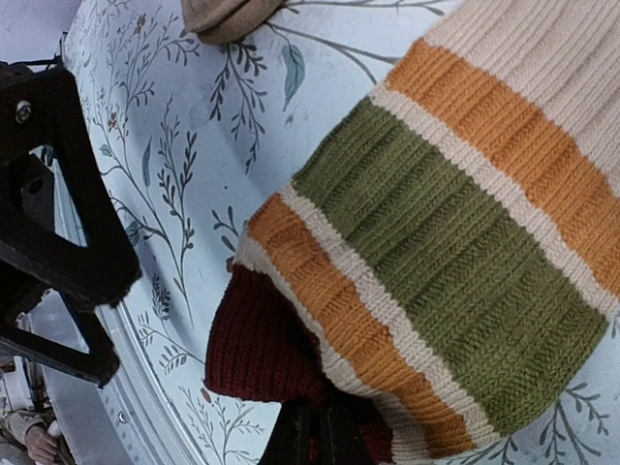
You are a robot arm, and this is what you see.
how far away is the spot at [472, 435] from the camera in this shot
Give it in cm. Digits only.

6.5

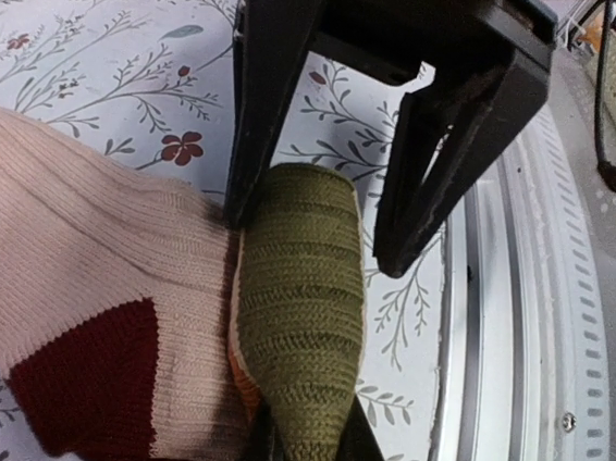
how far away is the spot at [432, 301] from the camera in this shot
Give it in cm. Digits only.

14.4

